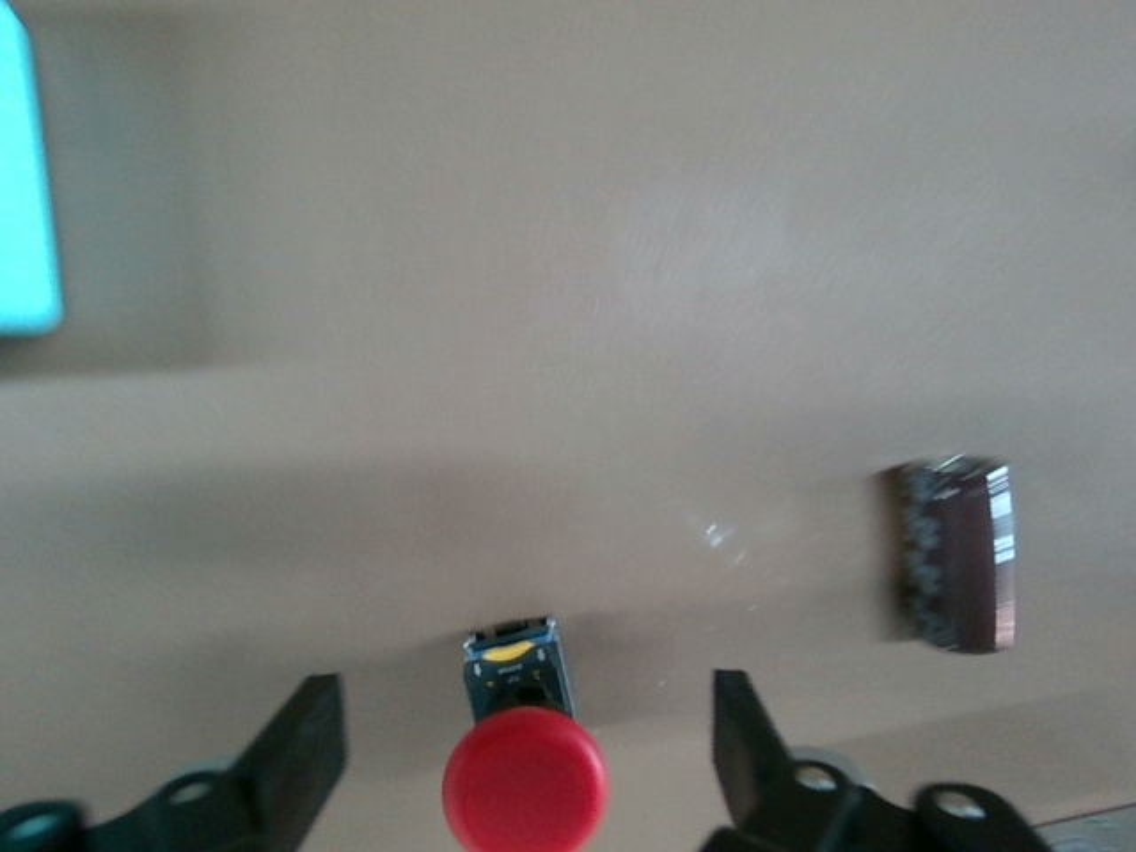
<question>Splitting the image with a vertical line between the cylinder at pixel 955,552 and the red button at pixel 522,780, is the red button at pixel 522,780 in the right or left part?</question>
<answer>left</answer>
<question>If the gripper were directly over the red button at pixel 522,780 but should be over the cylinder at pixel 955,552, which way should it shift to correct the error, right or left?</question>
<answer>right</answer>
